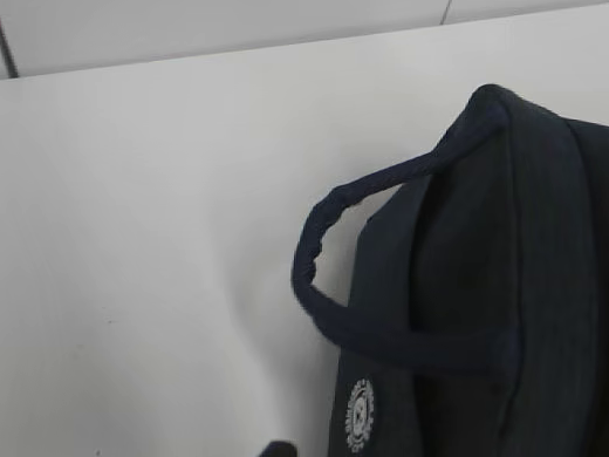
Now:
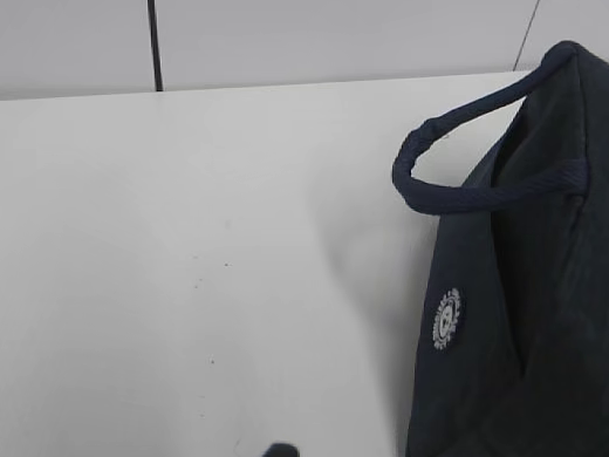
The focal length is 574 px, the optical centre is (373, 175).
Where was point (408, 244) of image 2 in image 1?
[321, 270]
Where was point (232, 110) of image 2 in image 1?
[108, 100]
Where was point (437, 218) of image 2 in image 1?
[353, 233]
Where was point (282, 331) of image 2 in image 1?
[179, 403]
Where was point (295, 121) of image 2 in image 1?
[188, 110]
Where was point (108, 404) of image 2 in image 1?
out of view
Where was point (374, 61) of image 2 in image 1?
[280, 26]
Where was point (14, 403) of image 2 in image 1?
out of view
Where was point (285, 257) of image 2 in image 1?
[179, 304]
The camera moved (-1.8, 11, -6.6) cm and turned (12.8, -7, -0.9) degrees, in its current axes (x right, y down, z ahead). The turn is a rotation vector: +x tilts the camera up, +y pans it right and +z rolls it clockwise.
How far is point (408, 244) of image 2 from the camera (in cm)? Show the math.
In image 1: (321, 270)
Lens distortion: small
Without the rotation = (321, 270) rotated by (-12.8, 7, 0.9) degrees = (388, 408)
Disparity in y = 408 - 244 = 164 px
Pixels from centre = 408 - 175 = 233 px
Depth = (focal length * move down - pixels from centre * move ahead) / disparity = (574 * 11 - 233 * (-6.6)) / 164 = (6314 - (-1537.8)) / 164 = 7851.8 / 164 = 47.9 cm
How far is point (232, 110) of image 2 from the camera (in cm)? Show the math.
In image 1: (108, 100)
Lens distortion: small
Without the rotation = (108, 100) rotated by (-12.8, 7, 0.9) degrees = (190, 226)
Disparity in y = 226 - 110 = 116 px
Pixels from centre = 226 - 175 = 51 px
Depth = (focal length * move down - pixels from centre * move ahead) / disparity = (574 * 11 - 51 * (-6.6)) / 116 = (6314 - (-336.6)) / 116 = 6650.6 / 116 = 57.3 cm
